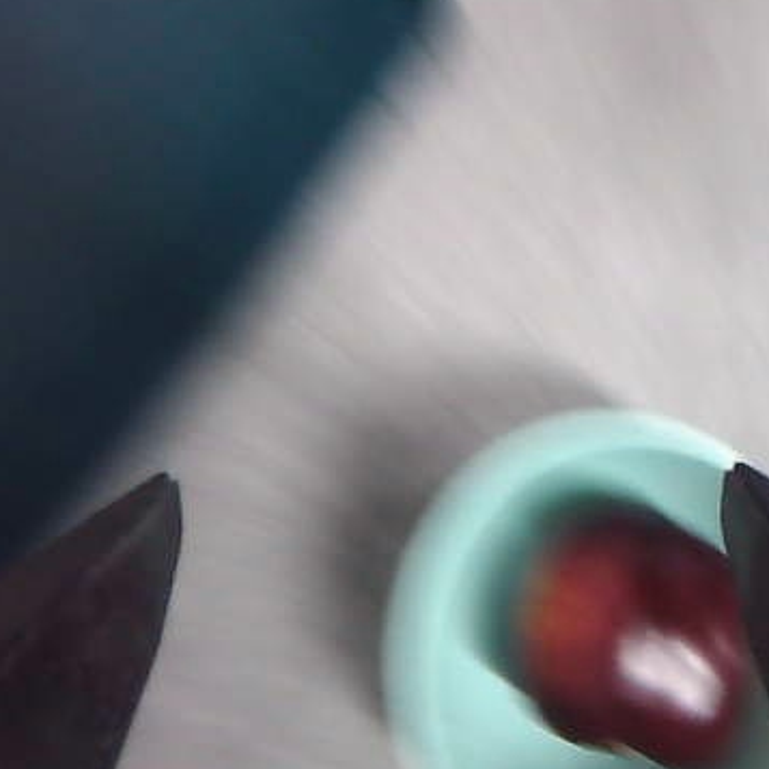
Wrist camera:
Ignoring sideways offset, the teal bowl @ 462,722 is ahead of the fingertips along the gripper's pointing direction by 10.8 cm.
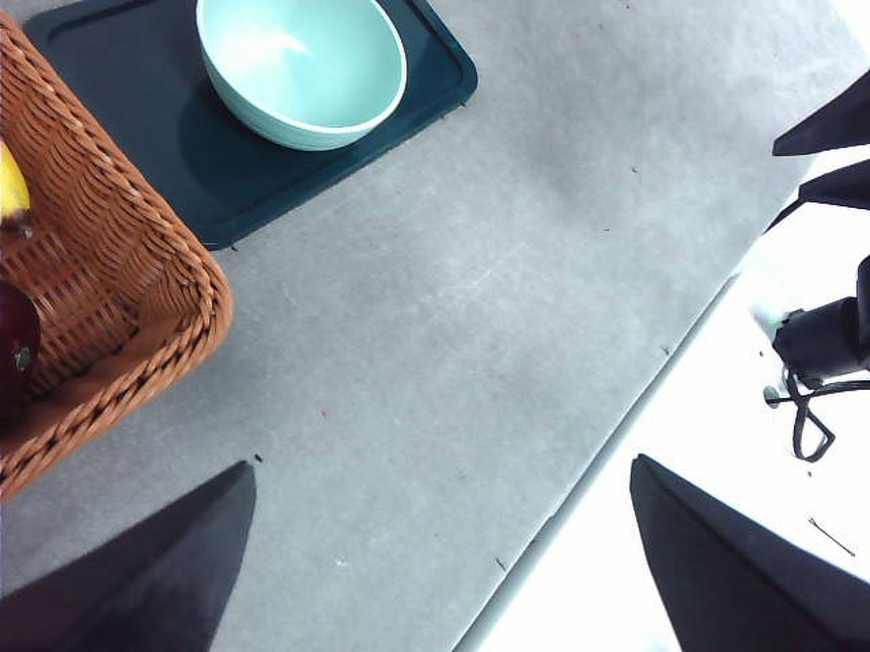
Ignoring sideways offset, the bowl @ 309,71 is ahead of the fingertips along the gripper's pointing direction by 34.7 cm.
